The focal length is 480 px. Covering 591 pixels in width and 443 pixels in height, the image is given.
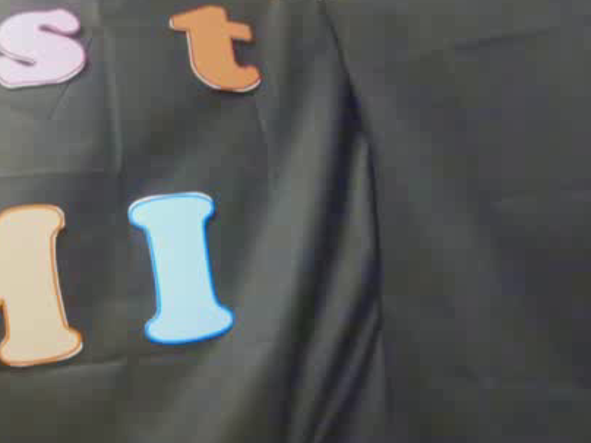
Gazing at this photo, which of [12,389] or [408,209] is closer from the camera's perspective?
[12,389]

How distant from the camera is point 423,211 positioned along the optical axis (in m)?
0.89

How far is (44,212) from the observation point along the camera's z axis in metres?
0.72

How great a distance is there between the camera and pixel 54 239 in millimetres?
720

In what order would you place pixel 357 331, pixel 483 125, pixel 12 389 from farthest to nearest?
pixel 357 331
pixel 483 125
pixel 12 389

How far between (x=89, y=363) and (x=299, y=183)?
0.53 metres

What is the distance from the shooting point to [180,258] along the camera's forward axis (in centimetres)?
81.3

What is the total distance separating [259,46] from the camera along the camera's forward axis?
40.25 inches

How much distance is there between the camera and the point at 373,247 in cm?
94.3

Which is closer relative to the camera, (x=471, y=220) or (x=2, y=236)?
(x=2, y=236)

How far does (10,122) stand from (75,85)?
5.75 inches

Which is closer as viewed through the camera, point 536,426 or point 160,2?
point 536,426

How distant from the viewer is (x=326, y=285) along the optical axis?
0.90 meters

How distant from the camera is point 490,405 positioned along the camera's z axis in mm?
723

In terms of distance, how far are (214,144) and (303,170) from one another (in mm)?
176

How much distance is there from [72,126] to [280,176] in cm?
39.9

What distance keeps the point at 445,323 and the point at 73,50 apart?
89.4 cm

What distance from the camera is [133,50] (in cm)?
87.7

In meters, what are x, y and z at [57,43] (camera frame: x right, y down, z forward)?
(-0.417, -0.429, 0.808)

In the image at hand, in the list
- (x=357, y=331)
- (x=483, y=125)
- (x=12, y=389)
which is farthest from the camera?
(x=357, y=331)

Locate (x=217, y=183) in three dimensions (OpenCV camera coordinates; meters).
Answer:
(-0.140, -0.081, 0.881)

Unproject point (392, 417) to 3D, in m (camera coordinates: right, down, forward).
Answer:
(0.216, 0.422, 0.874)

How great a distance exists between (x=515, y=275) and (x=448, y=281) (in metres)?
0.14
